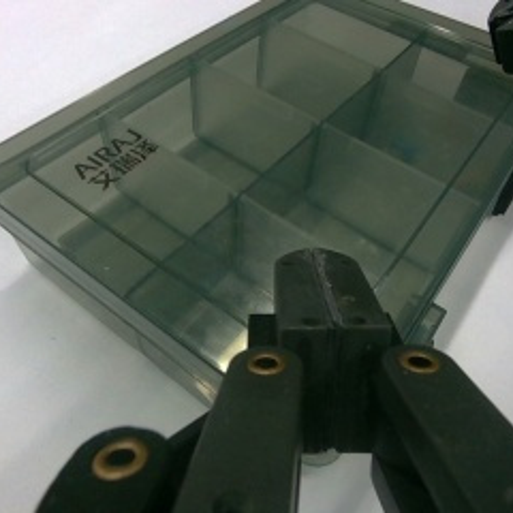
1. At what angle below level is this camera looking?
53 deg
